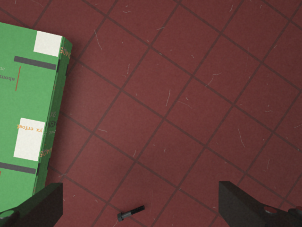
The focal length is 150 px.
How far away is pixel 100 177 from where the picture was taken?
0.138m

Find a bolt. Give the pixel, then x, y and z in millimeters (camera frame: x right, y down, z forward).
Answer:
(129, 212), at (-19, 89, 136)

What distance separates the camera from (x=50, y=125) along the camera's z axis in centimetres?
12.5

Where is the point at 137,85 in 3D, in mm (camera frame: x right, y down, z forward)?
(-12, -26, 138)

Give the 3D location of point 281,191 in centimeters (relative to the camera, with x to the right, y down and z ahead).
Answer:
(12.4, 7.4, 15.0)

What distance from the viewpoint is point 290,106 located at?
148 millimetres

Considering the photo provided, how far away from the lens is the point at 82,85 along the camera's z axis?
0.135 m

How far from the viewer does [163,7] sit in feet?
0.450

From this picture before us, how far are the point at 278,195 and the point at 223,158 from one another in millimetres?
66

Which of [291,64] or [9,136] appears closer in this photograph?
[9,136]

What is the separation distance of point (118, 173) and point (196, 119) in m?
0.087

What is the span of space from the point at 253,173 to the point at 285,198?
4.0cm

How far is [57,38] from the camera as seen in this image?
0.388 feet

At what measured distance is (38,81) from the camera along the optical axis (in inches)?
4.67

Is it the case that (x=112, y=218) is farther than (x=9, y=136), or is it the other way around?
(x=112, y=218)

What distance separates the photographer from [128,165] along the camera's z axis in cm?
14.0
